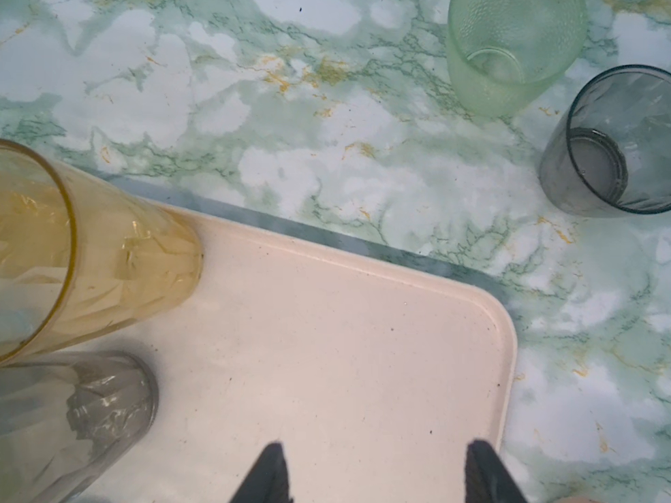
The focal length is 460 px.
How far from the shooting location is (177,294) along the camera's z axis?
0.293 meters

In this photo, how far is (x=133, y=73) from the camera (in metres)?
0.339

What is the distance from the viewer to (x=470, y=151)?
1.013ft

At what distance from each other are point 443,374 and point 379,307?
0.183ft

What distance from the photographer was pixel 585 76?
306 mm

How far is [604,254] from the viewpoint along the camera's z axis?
0.965 feet

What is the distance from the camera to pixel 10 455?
0.189 metres

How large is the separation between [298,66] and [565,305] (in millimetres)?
240

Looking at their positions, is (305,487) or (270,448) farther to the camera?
(305,487)

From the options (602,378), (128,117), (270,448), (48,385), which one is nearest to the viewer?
(270,448)

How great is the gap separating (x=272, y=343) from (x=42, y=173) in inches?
6.52

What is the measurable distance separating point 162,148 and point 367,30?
16.9 cm

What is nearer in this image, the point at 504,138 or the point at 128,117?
the point at 504,138

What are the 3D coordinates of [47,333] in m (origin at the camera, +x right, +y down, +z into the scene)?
(-0.107, 0.027, 0.181)

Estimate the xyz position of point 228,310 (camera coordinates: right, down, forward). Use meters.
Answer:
(-0.069, 0.035, 0.315)

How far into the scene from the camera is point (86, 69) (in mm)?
343

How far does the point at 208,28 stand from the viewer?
13.22 inches

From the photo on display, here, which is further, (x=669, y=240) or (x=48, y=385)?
(x=669, y=240)

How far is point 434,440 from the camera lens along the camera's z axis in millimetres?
295

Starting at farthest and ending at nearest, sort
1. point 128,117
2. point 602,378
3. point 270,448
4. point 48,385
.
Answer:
point 128,117 > point 602,378 > point 48,385 > point 270,448

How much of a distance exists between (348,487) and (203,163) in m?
0.222

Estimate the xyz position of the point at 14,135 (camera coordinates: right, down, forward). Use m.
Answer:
(-0.234, -0.081, 0.345)

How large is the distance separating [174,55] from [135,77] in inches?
1.30
